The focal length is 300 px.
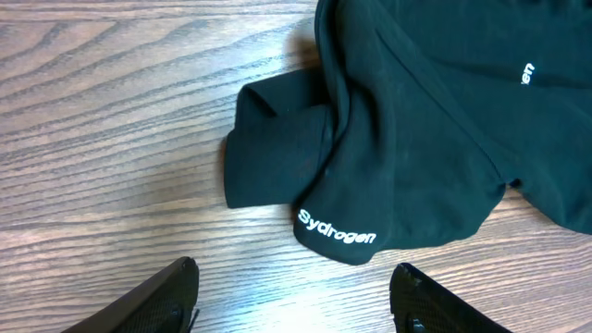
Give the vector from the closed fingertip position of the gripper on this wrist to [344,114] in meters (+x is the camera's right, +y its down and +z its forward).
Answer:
(0.026, -0.062, 0.065)

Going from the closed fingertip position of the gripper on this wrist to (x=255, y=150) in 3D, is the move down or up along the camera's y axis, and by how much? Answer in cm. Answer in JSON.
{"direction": "up", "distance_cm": 4.4}

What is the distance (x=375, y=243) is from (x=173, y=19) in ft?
0.645

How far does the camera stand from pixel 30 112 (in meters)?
0.182

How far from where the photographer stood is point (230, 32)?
0.670 ft

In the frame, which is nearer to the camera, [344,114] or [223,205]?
[344,114]

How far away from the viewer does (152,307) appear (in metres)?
0.067

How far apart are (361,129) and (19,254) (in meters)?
0.220

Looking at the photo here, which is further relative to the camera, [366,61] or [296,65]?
[296,65]

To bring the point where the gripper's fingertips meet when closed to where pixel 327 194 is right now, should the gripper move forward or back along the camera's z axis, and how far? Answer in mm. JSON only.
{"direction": "forward", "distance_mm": 75}

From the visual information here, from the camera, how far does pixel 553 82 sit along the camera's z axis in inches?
9.84

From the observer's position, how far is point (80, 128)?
0.188m

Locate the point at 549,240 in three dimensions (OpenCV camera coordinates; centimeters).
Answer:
(22.9, 6.7, 26.9)

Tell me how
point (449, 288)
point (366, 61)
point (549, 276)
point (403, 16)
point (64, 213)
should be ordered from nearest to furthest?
point (366, 61) → point (64, 213) → point (403, 16) → point (449, 288) → point (549, 276)

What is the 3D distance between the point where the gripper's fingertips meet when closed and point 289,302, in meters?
0.142

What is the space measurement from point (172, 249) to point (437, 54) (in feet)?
0.793

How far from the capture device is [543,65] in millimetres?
251

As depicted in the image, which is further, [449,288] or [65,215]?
[449,288]

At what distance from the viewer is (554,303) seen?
0.274 meters

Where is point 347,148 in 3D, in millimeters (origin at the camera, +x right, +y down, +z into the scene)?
(27, -10, 161)

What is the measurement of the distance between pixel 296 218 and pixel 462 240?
0.507 feet

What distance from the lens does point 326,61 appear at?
163 mm

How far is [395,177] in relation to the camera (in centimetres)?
18.9

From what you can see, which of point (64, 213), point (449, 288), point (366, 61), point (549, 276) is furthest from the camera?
point (549, 276)

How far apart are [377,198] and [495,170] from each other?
0.303 ft

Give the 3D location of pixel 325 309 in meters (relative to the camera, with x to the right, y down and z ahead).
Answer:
(0.021, 0.108, 0.227)

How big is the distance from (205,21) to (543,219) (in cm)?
32.4
